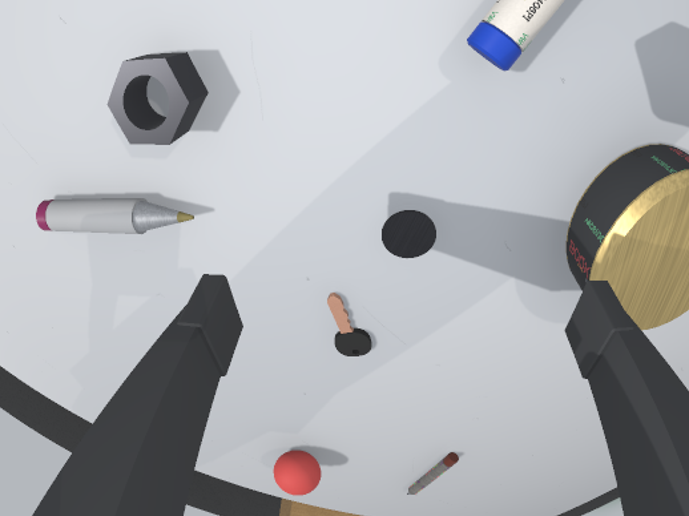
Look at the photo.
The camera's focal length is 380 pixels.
- Tell me how far into the scene the ball at pixel [297, 472] sits, measured from the camera. Use mm. A rough figure will do.
- 260 mm
- Give me the depth of point [369, 210]. Use mm. A rough figure will do.
- 153 mm
- Quick one: depth of the coin at pixel [409, 234]? Use mm. A rough figure will do.
- 155 mm
- What's the depth of the nut at pixel [138, 107] in this frame? Use mm. A rough figure will do.
- 124 mm
- In this picture, how far from the camera is the can at pixel [653, 232]? Use mm. A rough figure will do.
- 105 mm
- Depth of the key at pixel [346, 334] from the viewer? Use mm. A rough figure will do.
- 192 mm
- What's the as-the-crow-flies distance from point [467, 456] to point [135, 200]? Use mm. A rough figure will do.
- 311 mm
- Where along the depth axis is point [111, 170], counting from the camera? Use mm. A rough figure will do.
- 150 mm
